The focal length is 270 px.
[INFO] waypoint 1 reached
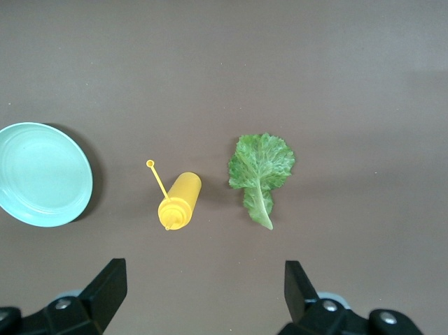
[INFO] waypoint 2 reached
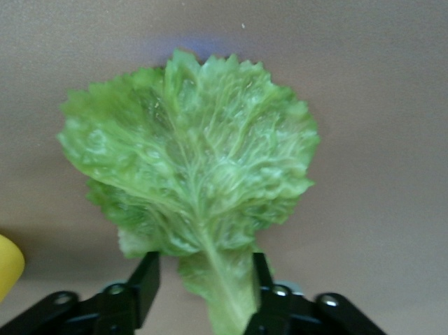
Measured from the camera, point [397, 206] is 0.168 metres away.
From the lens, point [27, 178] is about 0.143 metres away.
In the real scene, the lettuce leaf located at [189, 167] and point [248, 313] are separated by 0.088 metres, point to point.
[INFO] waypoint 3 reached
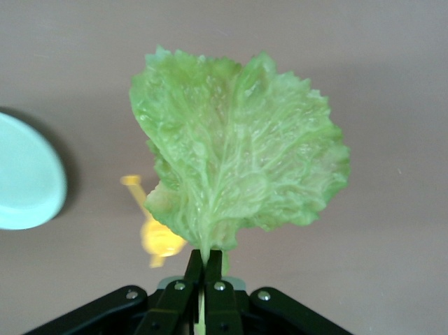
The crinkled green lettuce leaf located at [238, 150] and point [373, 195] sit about 0.408 metres from each other.
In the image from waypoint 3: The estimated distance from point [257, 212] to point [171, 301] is 0.057 metres.
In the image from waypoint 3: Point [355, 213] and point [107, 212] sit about 0.426 metres from each other.
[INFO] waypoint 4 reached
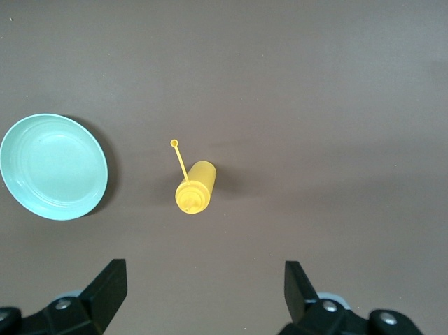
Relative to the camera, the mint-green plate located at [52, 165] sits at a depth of 0.509 metres.
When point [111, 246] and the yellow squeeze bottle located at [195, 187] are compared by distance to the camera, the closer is the yellow squeeze bottle located at [195, 187].
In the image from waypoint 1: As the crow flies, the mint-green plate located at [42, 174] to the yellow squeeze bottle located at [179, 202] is 0.317 metres.
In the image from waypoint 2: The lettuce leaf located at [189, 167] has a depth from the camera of 0.120 metres.
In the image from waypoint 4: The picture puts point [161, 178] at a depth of 0.511 metres.
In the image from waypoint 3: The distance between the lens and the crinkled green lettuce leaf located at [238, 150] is 0.124 metres.
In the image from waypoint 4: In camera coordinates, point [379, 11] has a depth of 0.436 metres.
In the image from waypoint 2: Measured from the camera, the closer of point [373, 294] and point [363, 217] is point [363, 217].
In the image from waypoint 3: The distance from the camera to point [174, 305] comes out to 0.105 metres.
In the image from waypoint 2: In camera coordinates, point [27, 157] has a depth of 0.137 metres.
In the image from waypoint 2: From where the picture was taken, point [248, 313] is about 0.146 metres away.
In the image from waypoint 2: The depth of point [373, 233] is 0.179 metres.
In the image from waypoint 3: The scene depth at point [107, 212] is 0.458 metres.
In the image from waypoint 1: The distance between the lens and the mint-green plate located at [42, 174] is 0.509 metres.
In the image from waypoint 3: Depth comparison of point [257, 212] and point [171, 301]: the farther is point [257, 212].
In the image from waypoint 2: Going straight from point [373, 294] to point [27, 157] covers 0.254 metres.
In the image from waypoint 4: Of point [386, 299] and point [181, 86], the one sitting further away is point [386, 299].
